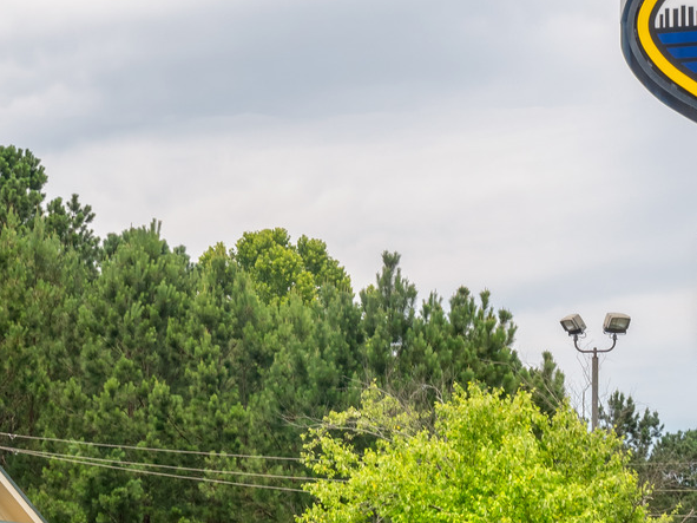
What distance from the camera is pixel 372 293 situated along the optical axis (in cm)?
5548

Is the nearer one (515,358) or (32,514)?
(32,514)

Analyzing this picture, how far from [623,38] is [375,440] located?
30.5m

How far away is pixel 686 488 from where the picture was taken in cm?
5894

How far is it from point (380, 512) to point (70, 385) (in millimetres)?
20361

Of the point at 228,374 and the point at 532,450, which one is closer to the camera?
the point at 532,450

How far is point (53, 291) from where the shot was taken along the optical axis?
58904 millimetres

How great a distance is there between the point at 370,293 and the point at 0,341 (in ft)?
36.3

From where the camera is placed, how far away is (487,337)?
52.1 metres

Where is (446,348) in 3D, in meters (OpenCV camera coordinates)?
(2.71, 2.41, 51.74)

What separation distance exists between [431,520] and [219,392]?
86.3 ft

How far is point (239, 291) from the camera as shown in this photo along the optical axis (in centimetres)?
6620

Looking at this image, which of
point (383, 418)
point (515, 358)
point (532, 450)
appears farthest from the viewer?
point (515, 358)

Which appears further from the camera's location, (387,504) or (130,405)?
(130,405)

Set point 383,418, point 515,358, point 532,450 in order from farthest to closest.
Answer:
point 515,358
point 383,418
point 532,450

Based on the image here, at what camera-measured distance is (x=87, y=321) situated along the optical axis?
5842 centimetres

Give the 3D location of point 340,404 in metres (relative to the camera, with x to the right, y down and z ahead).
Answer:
(-0.23, 4.10, 53.94)

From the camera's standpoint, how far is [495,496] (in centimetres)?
3203

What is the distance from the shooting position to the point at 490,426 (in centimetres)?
3447

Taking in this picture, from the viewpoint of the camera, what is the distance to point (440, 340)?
51994 mm

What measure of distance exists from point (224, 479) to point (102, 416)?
410 cm

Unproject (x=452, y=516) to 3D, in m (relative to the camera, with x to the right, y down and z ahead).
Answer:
(1.77, 4.34, 31.92)

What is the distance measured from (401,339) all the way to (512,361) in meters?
4.14
